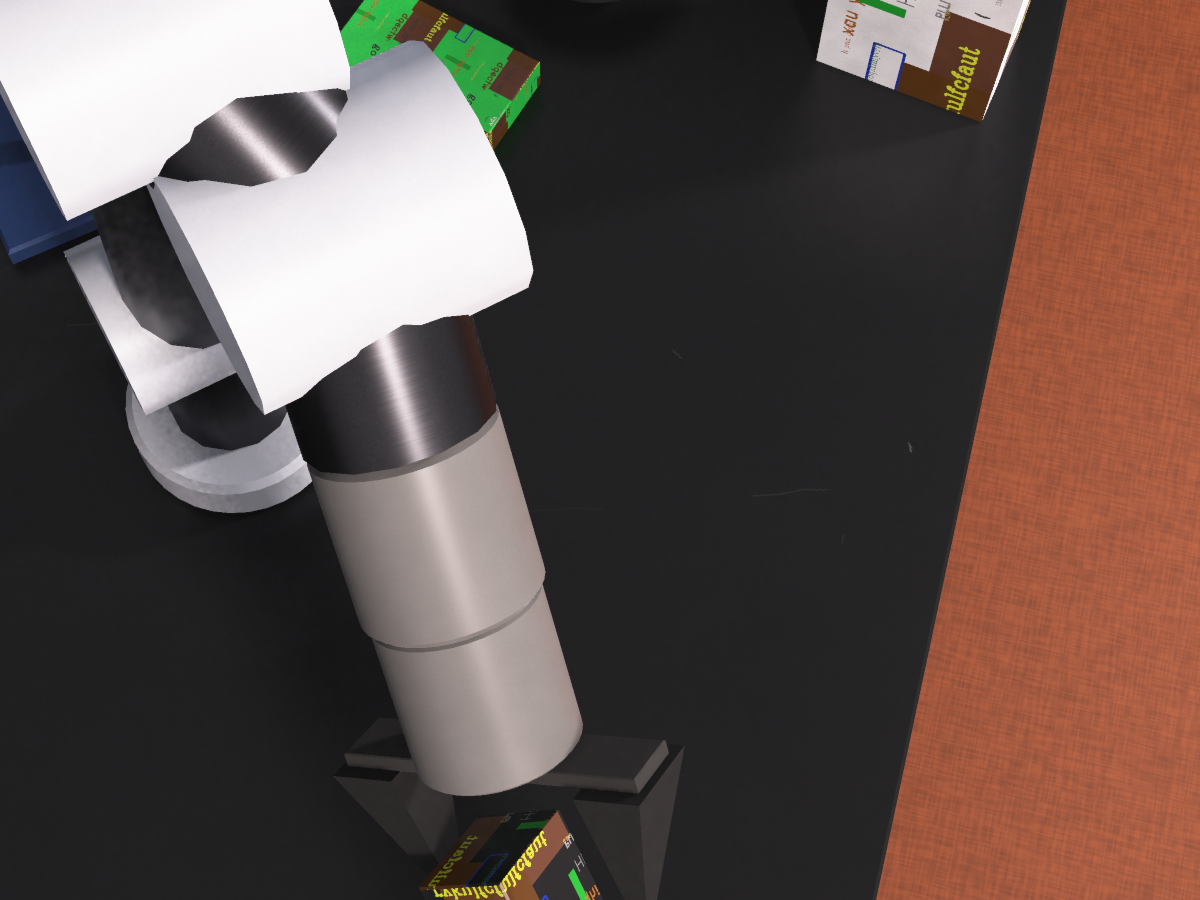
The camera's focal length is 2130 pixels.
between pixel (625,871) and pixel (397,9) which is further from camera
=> pixel (397,9)
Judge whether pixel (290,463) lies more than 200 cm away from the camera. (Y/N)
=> N.
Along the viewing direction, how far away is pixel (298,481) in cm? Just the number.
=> 112.4
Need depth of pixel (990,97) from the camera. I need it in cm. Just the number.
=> 121.2
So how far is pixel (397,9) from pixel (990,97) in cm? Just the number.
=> 34.3
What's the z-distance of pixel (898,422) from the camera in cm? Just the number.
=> 116.0
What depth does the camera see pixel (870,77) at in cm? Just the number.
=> 123.8
